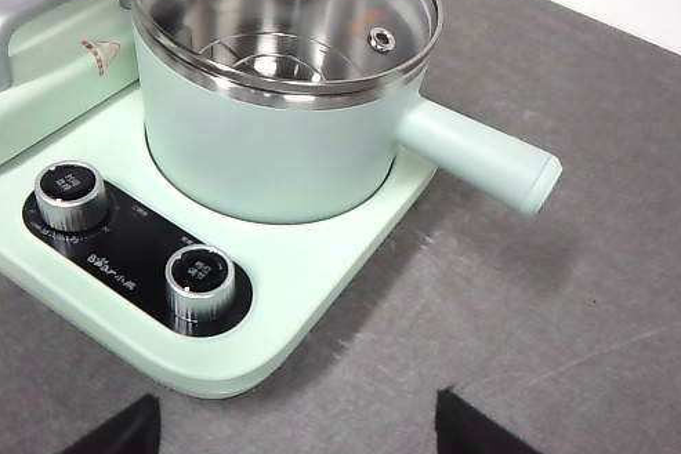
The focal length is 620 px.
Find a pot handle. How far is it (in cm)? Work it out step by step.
Location: (517, 173)
Edge pixels: (407, 111), (550, 190)
Apparent span = √((550 - 407)² + (190 - 111)²) = 163 px
Actual span ≈ 7.9 cm
Depth = focal length × actual span / apparent span = 620 × 7.9 / 163 = 30.0 cm
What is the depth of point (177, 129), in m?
0.31
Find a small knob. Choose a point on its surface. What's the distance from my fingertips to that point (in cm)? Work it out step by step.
Where the fingertips would meet: pixel (302, 413), depth ≈ 12.3 cm
Small knob: pixel (69, 189), depth ≈ 31.2 cm
Ahead = object depth - fingertip depth = 31.2 - 12.3 = 18.9 cm
Right of the fingertips ≈ -11.5 cm
Down from the fingertips ≈ -6.7 cm
Straight-line distance = √(ahead² + right² + down²) = √(18.9² + (-11.5)² + (-6.7)²) = 23.1 cm
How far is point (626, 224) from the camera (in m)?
0.46
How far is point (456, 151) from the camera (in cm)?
31.1
